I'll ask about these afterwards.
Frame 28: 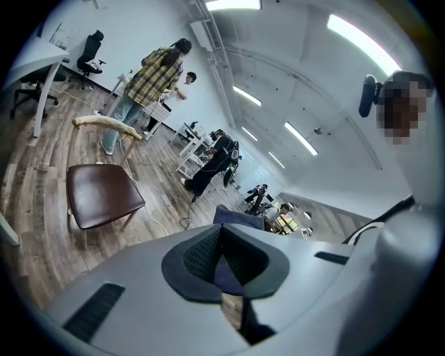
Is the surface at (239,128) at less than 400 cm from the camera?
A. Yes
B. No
B

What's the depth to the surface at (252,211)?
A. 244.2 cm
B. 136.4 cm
A

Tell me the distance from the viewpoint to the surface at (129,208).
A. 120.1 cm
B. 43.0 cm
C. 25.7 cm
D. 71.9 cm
B

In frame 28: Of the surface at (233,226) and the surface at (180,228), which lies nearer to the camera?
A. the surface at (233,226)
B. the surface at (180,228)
A

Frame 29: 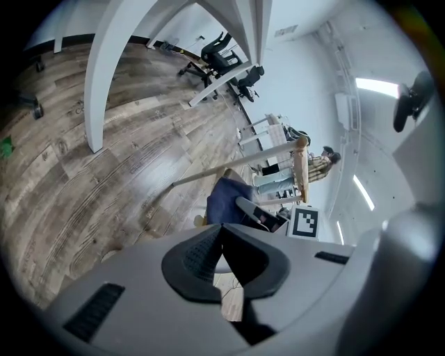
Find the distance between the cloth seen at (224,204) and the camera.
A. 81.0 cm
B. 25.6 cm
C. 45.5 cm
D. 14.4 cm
B

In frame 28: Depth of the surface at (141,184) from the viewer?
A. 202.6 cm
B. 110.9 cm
B

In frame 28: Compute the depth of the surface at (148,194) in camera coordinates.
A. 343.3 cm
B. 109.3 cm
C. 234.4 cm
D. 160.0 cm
B

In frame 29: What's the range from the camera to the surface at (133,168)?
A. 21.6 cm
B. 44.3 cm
B

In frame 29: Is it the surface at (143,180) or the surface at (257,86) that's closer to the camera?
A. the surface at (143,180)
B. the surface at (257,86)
A

